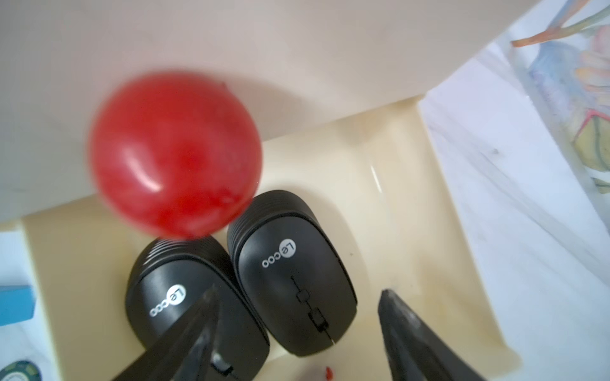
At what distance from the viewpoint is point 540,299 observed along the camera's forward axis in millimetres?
230

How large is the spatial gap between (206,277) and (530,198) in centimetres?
34.8

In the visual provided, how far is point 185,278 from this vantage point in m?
0.122

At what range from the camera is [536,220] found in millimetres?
243

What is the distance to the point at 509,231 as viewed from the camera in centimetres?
24.0

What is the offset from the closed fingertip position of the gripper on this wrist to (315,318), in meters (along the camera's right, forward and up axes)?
(0.010, 0.031, -0.024)

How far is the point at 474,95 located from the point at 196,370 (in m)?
0.358

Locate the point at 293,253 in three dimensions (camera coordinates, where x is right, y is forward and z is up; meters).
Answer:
(-0.003, 0.126, -0.039)

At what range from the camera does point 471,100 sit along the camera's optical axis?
26.3cm

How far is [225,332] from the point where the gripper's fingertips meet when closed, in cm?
6.1

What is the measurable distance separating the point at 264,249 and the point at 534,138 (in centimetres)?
34.8

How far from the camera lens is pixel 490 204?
24.4 centimetres

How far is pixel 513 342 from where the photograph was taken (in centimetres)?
22.2

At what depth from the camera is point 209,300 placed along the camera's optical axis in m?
0.088

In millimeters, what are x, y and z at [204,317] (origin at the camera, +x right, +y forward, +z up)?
(-36, 82, -48)

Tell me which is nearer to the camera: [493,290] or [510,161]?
[493,290]

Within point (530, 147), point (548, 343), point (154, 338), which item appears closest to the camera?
point (154, 338)

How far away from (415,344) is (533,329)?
27.9cm

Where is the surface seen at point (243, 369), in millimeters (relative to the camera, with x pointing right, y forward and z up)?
(-32, 127, -104)

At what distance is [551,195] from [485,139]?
0.310ft

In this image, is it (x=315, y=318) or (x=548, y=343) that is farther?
(x=548, y=343)

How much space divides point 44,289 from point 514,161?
0.404 metres

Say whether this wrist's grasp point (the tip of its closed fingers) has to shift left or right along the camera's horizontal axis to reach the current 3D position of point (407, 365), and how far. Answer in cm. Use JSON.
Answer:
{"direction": "right", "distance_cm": 3.9}

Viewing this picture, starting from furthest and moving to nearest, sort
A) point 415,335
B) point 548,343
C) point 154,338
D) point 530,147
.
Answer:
1. point 530,147
2. point 548,343
3. point 154,338
4. point 415,335

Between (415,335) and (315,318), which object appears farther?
(315,318)

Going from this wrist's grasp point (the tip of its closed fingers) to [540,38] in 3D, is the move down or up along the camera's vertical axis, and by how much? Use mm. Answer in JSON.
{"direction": "up", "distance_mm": 222}

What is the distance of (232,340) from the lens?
125 millimetres
